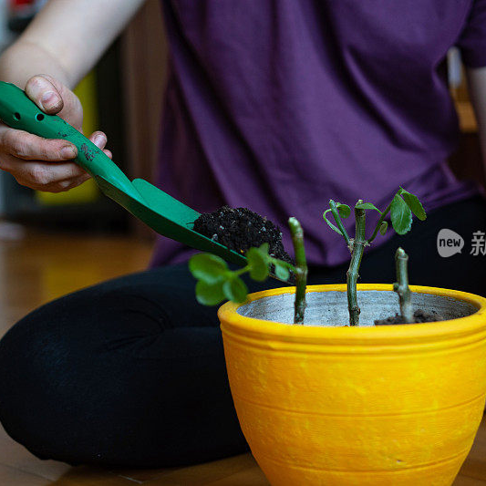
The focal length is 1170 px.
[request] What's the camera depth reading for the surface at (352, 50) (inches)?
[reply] 53.5 in
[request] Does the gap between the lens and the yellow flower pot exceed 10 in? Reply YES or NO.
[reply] YES
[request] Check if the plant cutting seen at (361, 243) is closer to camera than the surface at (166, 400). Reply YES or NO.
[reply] YES
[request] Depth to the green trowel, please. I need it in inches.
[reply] 38.4 in
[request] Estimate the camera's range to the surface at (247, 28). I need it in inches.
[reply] 52.9 in
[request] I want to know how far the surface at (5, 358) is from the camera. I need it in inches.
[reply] 46.4 in
